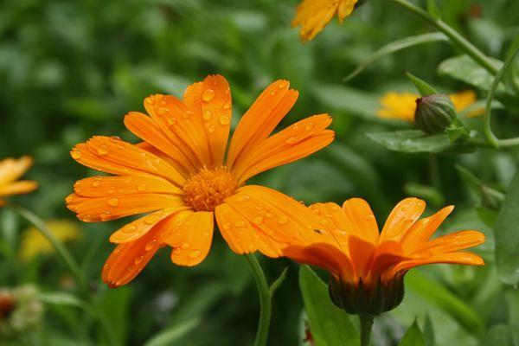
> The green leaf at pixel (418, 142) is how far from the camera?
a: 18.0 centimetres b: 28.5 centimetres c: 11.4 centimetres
b
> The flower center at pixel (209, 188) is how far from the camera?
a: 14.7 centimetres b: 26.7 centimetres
b
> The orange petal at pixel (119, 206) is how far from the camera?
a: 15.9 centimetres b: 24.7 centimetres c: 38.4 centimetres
b
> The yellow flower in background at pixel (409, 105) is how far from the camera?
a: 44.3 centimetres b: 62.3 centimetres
a
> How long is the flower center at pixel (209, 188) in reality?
1.2 centimetres
